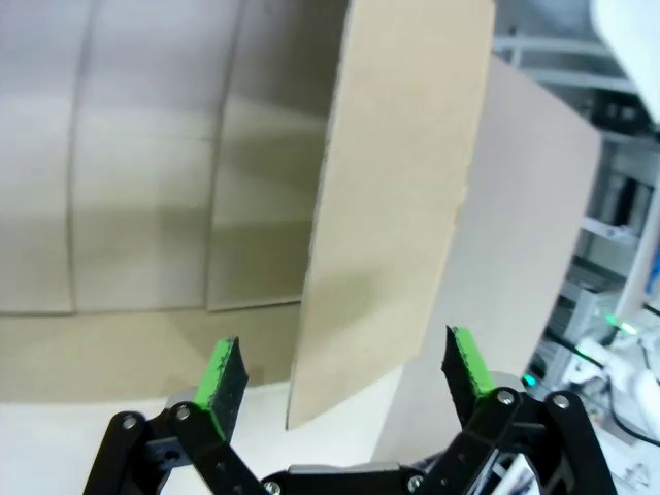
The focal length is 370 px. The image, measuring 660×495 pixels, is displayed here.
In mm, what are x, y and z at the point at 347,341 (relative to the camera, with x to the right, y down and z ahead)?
(8, 39, 170)

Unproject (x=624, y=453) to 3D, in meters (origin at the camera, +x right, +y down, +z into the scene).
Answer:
(1.311, 0.877, 1.118)

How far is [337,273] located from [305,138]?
0.14 m

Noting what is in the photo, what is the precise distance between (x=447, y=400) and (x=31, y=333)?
0.51m

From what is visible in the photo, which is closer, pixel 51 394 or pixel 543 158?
pixel 51 394

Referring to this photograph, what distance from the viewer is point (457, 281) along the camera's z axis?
0.41 meters

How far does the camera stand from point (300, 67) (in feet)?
0.78

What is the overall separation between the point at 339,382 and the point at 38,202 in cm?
21.2

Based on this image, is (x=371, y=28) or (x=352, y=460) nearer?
(x=371, y=28)

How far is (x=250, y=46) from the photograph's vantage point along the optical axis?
21.5 centimetres

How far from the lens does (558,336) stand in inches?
49.84

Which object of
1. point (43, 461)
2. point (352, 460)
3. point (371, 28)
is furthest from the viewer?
point (352, 460)

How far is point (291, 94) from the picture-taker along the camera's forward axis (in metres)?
0.24

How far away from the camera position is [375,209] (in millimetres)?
150

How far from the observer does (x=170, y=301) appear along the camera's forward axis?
9.93 inches

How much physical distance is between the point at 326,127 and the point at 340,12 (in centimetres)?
8.9

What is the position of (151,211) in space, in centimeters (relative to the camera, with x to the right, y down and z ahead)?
(-11.8, -2.9, 22.5)

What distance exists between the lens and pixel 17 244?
18.2 cm

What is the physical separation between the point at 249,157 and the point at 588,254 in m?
2.53

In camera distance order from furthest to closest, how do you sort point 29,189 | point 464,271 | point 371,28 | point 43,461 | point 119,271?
point 464,271 → point 119,271 → point 29,189 → point 43,461 → point 371,28

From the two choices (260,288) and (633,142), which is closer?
(260,288)

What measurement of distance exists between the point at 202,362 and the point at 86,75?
0.19m

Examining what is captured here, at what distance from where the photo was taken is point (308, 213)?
0.28 meters
